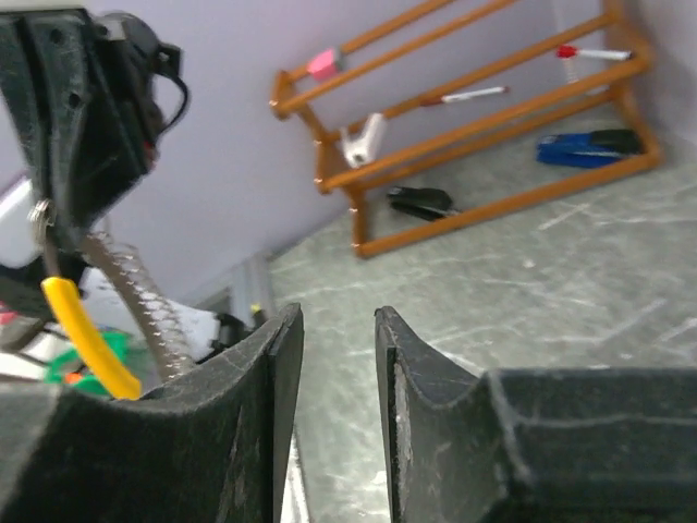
What's the distance from my viewpoint to the surface at (485, 336)?
1. 61cm 2. 36cm
1
How far from the camera would you say the surface at (549, 222) is?
1. 124cm 2. 66cm 3. 233cm 4. 35cm
2
what is distance of the surface at (558, 217) to the camera
1. 137cm 2. 66cm 3. 15cm 4. 32cm
2
the camera and the surface at (389, 109) less than 100cm apart?
1. No 2. Yes
2
Can you tell how far the surface at (455, 268) is from the camera?
1. 70cm 2. 42cm
1
Where along the depth axis is the surface at (98, 69), counting from the camera?
1. 24cm 2. 45cm
1
Give the 3D distance separating the surface at (389, 109) and the surface at (98, 69).
1. 56cm 2. 122cm
1
I'd like to know the distance between the surface at (455, 268) and the surface at (549, 222).
1. 16cm 2. 31cm
1
